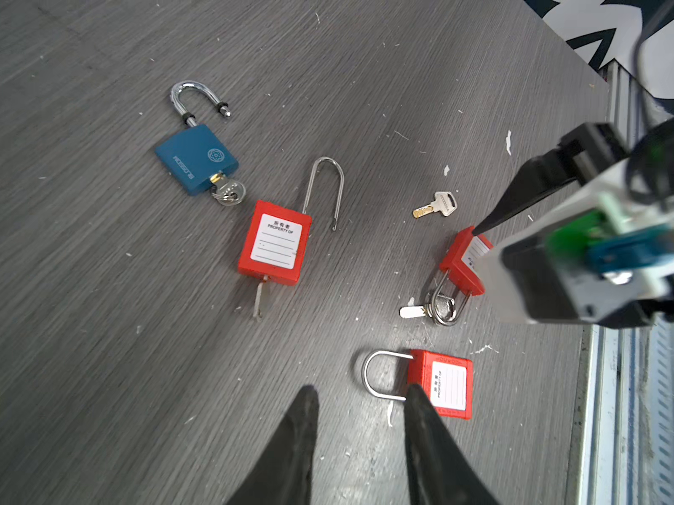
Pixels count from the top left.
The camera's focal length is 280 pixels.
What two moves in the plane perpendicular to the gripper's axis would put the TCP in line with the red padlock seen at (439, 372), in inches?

To line the gripper up with the red padlock seen at (439, 372) in its own frame, it should move 2.4 in right and 3.3 in down.

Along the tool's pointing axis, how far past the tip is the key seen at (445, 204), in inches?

The approach-axis offset between the TCP and the key seen at (445, 204) is 7.8 in.

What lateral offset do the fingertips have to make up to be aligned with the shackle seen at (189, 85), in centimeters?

The lateral move that lines the hand up with the shackle seen at (189, 85) is 12.3 cm left.

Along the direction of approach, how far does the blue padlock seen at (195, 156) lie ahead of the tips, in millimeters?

The axial distance from the jaws to the blue padlock seen at (195, 156) is 132 mm.

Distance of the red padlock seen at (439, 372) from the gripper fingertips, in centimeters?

The Euclidean distance from the gripper fingertips to the red padlock seen at (439, 372) is 13.1 cm.

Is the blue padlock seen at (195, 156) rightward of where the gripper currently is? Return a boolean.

false

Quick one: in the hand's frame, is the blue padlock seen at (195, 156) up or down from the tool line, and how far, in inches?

The up/down offset of the blue padlock seen at (195, 156) from the tool axis, in the tool frame, is 2.0 in up.

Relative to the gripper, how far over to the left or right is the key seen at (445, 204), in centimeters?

With respect to the gripper tips, the lateral displacement of the key seen at (445, 204) is 8.7 cm right.

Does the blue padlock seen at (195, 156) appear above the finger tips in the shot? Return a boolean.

True.

